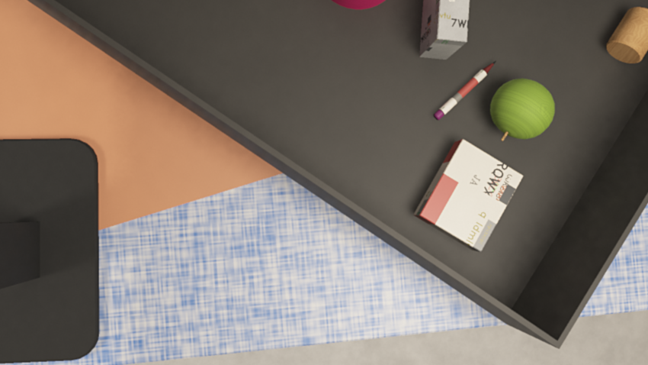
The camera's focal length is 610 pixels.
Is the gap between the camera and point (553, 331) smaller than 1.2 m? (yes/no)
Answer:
Yes.
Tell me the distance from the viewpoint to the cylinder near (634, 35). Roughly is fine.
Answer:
0.64 m.
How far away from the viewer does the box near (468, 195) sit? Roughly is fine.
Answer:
0.62 m.
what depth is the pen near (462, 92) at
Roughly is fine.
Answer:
0.65 m.
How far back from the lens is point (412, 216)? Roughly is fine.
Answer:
0.65 m.
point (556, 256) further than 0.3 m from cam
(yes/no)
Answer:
Yes.
